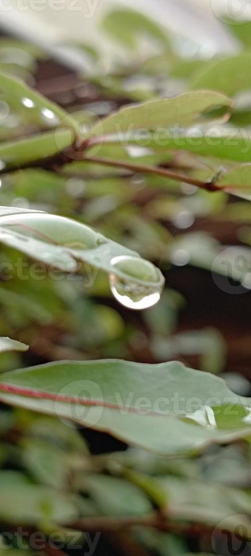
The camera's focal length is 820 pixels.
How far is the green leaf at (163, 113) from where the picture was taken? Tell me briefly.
I'd estimate 3.6 inches.

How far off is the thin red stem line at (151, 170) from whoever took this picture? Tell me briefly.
It's 3.8 inches away.

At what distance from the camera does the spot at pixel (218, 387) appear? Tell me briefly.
Estimated at 3.3 inches.

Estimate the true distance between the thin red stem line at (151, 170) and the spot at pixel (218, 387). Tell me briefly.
Approximately 1.1 inches.

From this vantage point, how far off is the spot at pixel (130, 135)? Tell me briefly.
3.8 inches or so.

